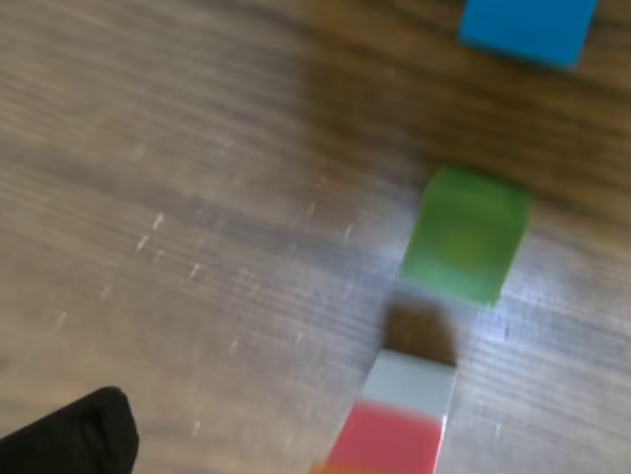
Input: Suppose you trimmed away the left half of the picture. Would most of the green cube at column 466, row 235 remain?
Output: Yes
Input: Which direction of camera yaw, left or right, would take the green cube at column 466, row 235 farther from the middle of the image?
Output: Left
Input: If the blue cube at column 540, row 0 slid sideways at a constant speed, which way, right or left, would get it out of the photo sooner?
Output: Right
